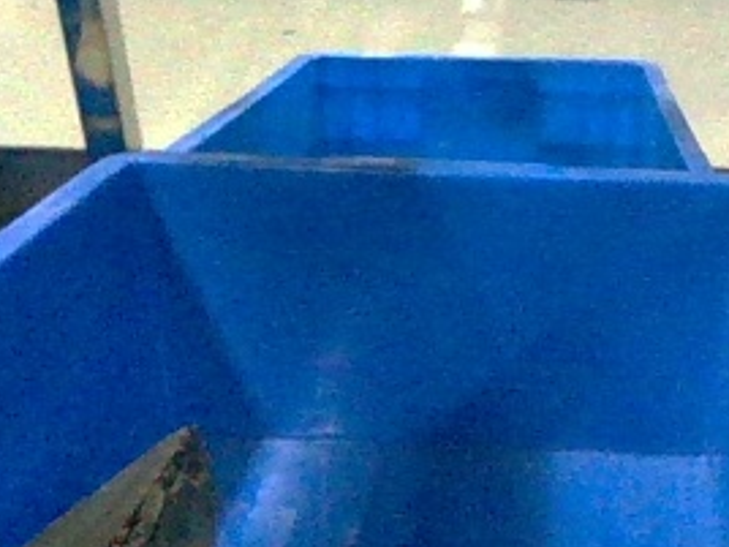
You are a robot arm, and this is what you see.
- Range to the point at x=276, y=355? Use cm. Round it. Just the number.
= 65
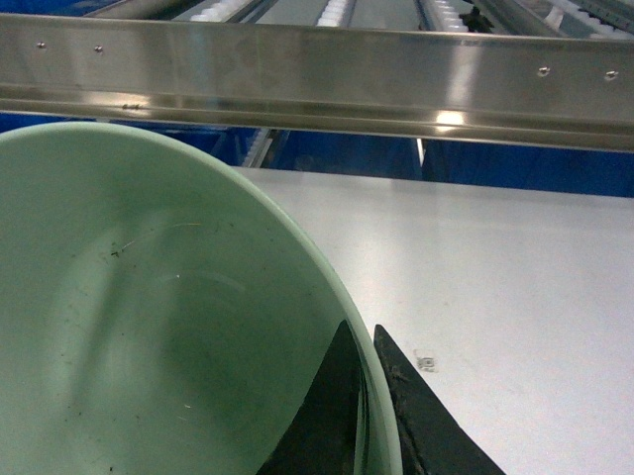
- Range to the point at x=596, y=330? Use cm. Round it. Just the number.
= 36
